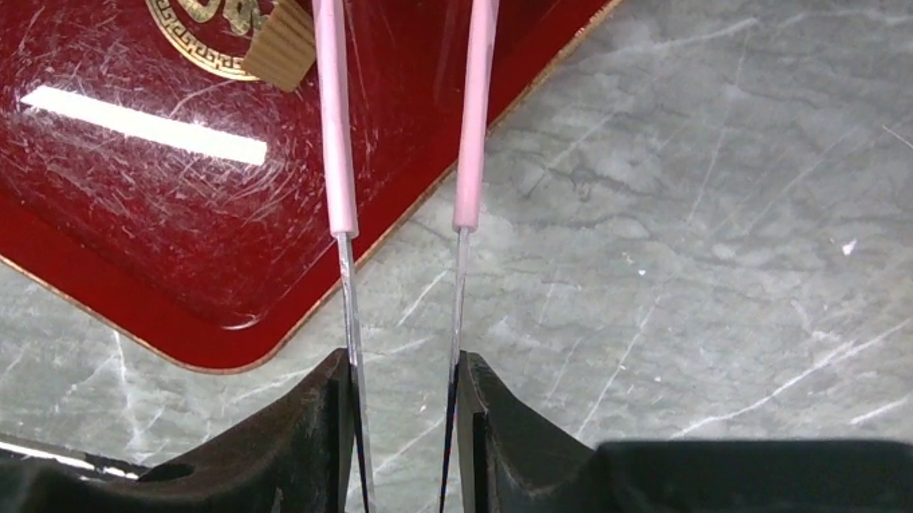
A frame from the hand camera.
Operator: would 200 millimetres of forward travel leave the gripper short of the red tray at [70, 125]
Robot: nope
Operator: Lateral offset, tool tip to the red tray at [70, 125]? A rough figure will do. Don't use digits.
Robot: one hundred thirteen millimetres to the left
